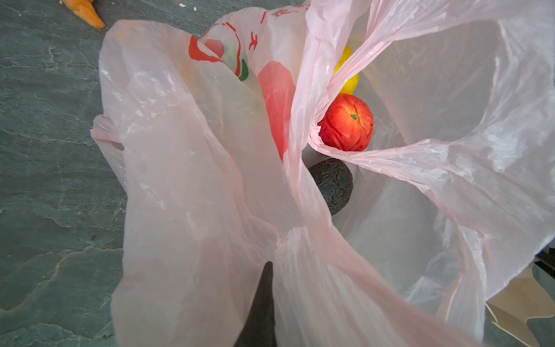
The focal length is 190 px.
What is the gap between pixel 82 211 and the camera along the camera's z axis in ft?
0.508

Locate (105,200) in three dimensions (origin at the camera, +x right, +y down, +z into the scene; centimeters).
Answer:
(-14.4, 2.8, 16.2)

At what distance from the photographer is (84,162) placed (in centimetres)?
16.3

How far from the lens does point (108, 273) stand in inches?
6.00

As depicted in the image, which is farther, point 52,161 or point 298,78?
point 52,161

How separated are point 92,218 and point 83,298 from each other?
0.054 m

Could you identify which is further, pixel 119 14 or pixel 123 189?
pixel 119 14

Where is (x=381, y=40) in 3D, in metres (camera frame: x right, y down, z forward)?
(0.052, -0.058, 0.097)

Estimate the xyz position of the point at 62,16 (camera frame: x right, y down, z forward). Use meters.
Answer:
(-0.202, -0.130, 0.182)

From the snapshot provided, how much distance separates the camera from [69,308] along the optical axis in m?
0.140

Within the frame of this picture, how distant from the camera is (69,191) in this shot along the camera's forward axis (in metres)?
0.155

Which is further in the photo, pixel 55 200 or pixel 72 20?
pixel 72 20

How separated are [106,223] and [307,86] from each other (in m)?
0.187

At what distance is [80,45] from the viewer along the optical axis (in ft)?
0.597

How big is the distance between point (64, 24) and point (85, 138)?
108 millimetres

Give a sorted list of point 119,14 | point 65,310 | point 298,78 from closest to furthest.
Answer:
point 298,78
point 65,310
point 119,14

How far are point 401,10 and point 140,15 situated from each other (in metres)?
0.257

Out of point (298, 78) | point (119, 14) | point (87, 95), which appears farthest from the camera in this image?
point (119, 14)

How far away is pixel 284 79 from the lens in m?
0.092

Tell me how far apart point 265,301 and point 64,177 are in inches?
7.52

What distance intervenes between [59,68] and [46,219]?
123 mm

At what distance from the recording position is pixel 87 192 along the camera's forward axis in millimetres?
159

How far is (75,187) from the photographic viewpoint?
157 mm
